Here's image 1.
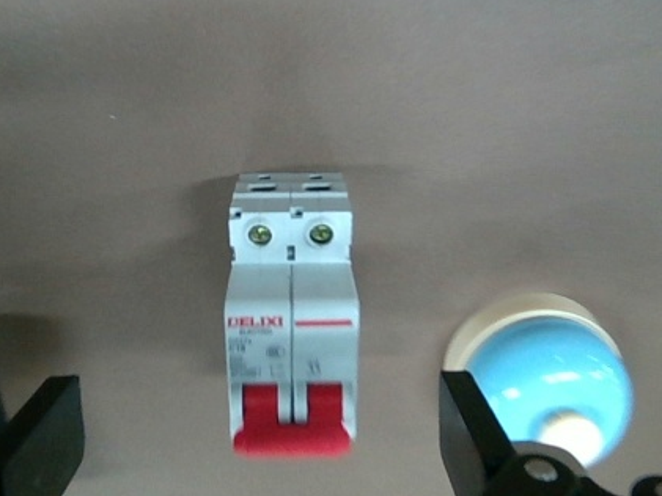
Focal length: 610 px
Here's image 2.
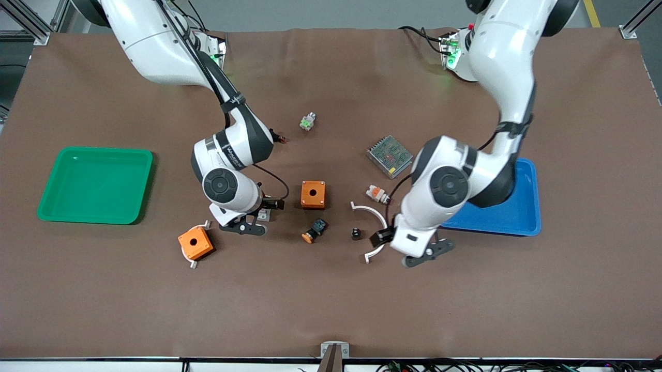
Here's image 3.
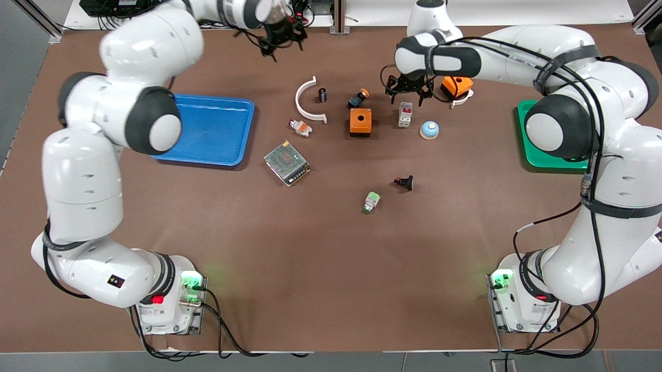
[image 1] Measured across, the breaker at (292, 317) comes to 3.7 centimetres.
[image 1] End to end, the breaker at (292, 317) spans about 9.0 centimetres.
